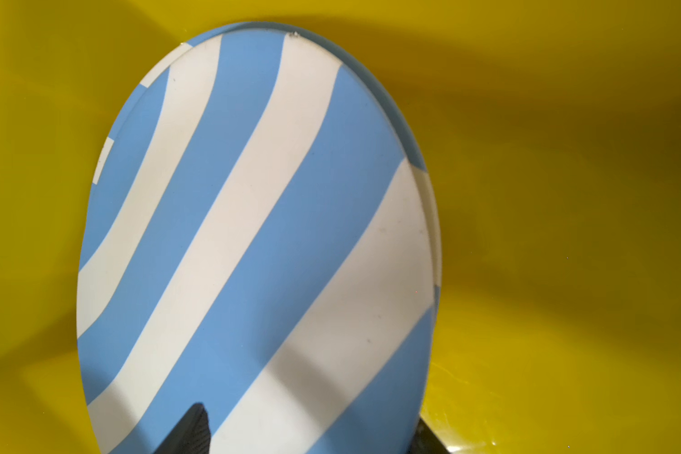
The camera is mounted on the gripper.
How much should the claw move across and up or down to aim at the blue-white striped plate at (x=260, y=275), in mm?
left 13 / up 24
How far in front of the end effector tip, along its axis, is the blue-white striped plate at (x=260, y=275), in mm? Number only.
39
